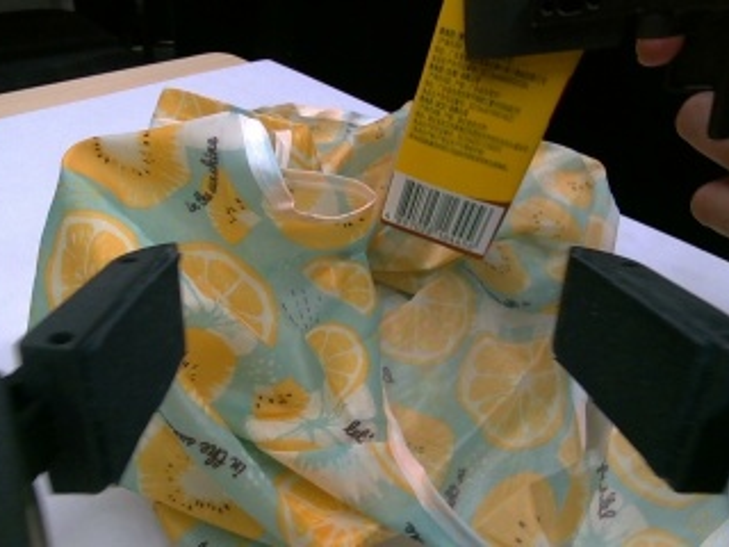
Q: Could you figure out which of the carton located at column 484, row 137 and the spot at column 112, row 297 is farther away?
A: The carton located at column 484, row 137, I'd say.
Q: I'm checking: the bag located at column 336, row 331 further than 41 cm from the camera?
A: No.
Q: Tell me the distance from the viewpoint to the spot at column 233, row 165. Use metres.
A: The spot at column 233, row 165 sits about 0.145 m away.
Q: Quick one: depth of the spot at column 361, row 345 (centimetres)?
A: Roughly 16.6 cm.
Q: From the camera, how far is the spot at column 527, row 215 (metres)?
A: I'd estimate 0.265 m.
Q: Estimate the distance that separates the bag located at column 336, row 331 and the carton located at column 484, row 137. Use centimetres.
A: Roughly 7.8 cm.
